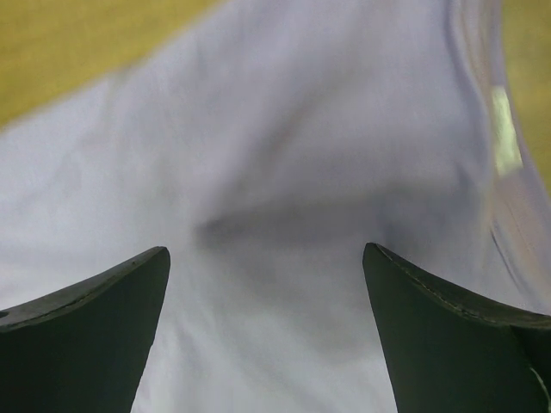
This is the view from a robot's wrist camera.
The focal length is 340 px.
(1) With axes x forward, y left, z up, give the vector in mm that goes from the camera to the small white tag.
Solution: 131, -90, 22
